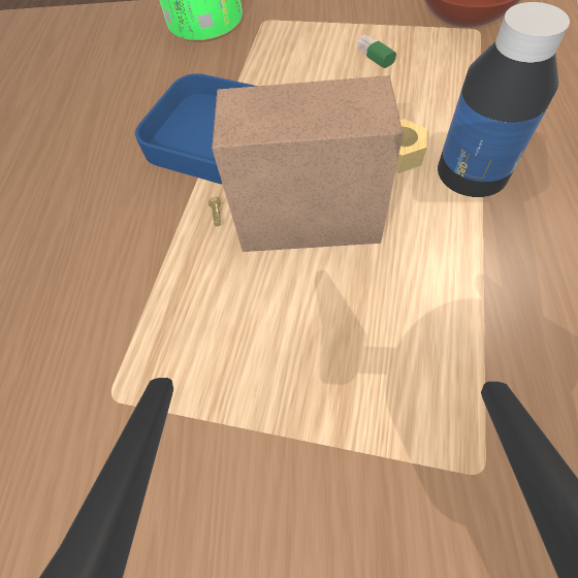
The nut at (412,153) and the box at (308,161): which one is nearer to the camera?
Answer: The box.
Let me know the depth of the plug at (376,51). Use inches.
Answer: 14.0 inches.
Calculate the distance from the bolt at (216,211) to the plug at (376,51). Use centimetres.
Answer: 20.3 centimetres.
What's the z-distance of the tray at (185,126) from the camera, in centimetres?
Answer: 34.0 centimetres.
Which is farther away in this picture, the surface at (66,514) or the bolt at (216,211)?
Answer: The bolt at (216,211).
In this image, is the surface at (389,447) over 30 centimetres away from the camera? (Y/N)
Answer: N.
